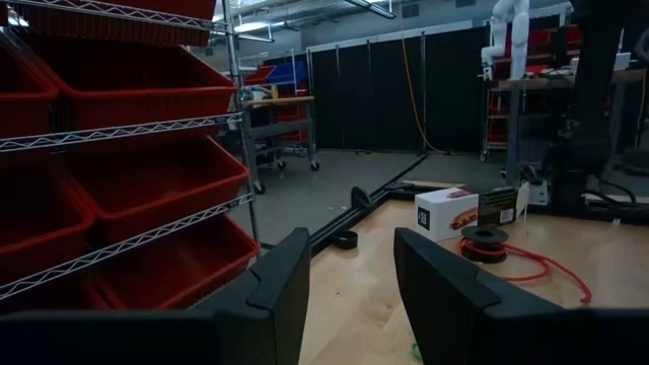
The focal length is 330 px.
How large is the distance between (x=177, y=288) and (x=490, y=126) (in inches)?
144.97

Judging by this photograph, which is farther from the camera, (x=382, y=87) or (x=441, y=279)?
(x=382, y=87)

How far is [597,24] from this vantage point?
0.528 m

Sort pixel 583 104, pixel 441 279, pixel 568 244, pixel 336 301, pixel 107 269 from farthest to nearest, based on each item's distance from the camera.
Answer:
pixel 107 269, pixel 583 104, pixel 568 244, pixel 336 301, pixel 441 279

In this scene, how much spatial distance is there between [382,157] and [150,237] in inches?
151.38

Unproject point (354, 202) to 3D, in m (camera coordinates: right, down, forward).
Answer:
(0.064, 0.039, 0.765)

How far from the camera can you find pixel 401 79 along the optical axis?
441.0 centimetres

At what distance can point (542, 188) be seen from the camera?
0.688 m

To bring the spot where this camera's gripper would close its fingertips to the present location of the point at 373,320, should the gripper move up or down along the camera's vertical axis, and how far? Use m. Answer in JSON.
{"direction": "down", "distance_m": 0.138}

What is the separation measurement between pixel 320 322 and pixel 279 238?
200.2cm

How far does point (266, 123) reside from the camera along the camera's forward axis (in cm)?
374.3

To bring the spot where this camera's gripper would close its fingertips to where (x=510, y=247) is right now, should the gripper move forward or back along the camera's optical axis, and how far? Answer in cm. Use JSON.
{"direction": "forward", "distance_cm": 40.6}

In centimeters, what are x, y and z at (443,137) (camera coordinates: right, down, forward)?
(153.3, -63.0, 430.0)

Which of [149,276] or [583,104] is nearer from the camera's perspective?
[583,104]

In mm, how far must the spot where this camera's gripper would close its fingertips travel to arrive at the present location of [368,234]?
521

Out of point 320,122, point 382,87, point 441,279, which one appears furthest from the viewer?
point 320,122

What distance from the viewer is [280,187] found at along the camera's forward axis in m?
3.655

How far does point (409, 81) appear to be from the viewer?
4360mm

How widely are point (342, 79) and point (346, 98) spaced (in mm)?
281

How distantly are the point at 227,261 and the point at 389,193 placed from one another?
82.4cm

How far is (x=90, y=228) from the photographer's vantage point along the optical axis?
902 millimetres

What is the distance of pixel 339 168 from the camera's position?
4.253 meters

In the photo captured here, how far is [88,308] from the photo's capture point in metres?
0.946

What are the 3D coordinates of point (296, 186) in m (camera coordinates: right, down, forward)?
(-0.332, 0.007, 3.637)

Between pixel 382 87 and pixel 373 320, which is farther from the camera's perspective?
pixel 382 87

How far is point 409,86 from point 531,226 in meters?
4.094

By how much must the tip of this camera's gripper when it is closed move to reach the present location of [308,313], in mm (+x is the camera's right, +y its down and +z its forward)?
(-32, 139, 293)
